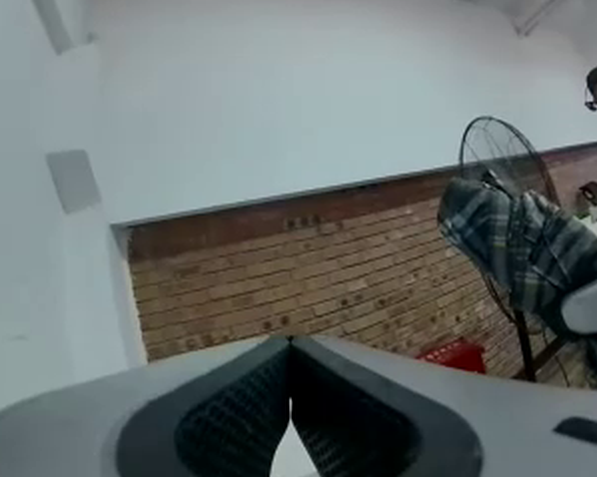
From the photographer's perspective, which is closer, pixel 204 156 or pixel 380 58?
pixel 204 156

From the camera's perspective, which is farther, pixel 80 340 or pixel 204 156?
pixel 204 156

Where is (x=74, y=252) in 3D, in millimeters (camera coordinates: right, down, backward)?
(-792, 73, -928)

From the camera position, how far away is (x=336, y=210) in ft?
4.904

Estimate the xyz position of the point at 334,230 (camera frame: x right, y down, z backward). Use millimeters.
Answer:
(176, -37, -1470)

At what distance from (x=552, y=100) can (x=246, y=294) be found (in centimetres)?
328.9

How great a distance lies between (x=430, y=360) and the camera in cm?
132.2

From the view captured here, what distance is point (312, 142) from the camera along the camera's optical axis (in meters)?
1.347

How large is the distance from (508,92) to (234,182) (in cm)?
234.2

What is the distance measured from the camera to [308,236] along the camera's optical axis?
1425mm

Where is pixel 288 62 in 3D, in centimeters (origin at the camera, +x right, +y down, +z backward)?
(-4.7, -91.3, -139.8)

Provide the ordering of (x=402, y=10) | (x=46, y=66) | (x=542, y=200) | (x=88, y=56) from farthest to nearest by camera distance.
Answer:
1. (x=402, y=10)
2. (x=88, y=56)
3. (x=46, y=66)
4. (x=542, y=200)

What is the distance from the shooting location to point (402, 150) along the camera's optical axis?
1.506m

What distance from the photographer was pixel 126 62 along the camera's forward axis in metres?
1.137

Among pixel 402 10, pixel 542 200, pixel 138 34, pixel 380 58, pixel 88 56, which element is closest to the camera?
pixel 542 200

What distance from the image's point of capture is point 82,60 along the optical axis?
0.896 metres

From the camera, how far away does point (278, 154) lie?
128.5 cm

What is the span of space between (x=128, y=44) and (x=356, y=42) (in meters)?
1.300

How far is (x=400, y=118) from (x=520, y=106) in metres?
1.407

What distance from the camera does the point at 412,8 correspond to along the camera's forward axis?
6.112 feet

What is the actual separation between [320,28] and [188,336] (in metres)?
1.781

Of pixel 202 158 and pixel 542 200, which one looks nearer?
pixel 542 200

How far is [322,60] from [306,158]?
63.4 centimetres
